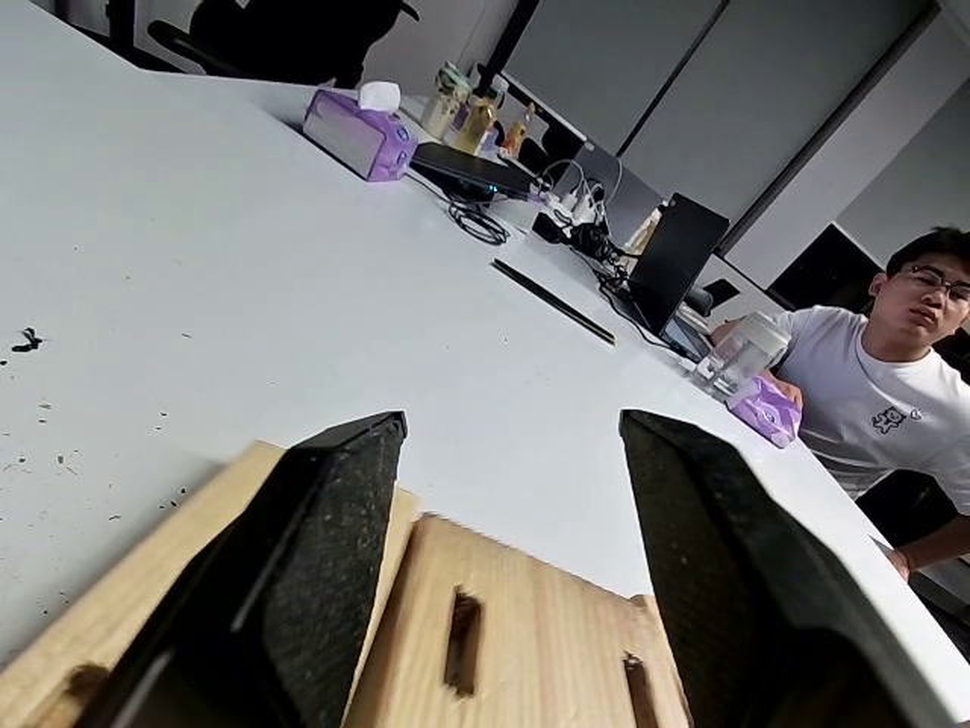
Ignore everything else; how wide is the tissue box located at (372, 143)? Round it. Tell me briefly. Approximately 6cm.
